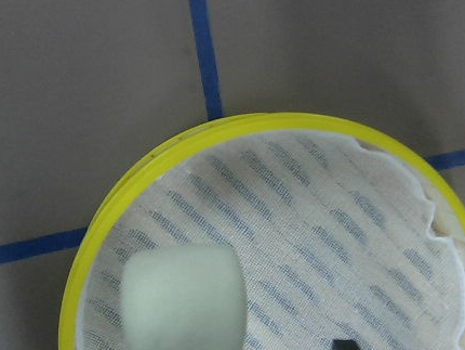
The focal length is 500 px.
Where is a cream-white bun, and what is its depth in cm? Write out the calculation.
Pixel: (183, 316)
Edge pixels: (127, 345), (242, 345)
Size in the image = 242 − 127 = 115 px
Physical size ≈ 3.4 cm
Distance = focal length × physical size / size in the image = 500 × 3.4 / 115 = 14.8 cm
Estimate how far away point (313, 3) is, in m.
0.291
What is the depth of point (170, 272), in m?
0.150
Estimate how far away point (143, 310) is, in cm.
14.4
